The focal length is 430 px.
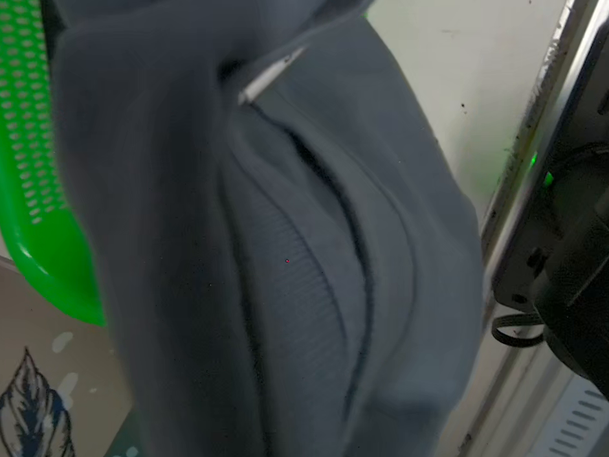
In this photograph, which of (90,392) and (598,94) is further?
(90,392)

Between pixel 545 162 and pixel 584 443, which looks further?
pixel 584 443

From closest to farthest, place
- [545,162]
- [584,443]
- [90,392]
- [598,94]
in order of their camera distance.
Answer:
[598,94] < [545,162] < [584,443] < [90,392]

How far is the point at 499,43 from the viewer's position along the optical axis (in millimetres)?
273

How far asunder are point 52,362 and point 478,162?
0.473 m

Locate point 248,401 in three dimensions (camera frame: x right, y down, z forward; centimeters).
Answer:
(-1.0, 2.7, 7.8)

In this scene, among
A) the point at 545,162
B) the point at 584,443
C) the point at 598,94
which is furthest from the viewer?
the point at 584,443

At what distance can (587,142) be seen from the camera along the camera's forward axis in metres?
0.280

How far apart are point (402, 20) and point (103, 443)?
441 mm

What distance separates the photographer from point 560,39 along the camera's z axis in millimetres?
265

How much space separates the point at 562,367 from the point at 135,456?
382 mm

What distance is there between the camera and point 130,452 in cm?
44.0

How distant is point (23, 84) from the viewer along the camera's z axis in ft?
0.998

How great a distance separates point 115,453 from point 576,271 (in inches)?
16.36

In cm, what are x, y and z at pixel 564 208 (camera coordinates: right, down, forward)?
(16.9, -1.4, 29.1)

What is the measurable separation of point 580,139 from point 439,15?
0.116m

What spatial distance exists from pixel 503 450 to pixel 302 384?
16.72 inches

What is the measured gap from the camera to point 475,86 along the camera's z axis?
288 millimetres

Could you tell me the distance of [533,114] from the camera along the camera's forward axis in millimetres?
290

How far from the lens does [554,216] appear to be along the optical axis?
0.300m

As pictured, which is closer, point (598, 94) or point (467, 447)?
point (598, 94)

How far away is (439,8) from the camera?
0.270 m

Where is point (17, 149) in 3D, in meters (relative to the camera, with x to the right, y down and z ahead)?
(-0.219, -0.057, 0.318)
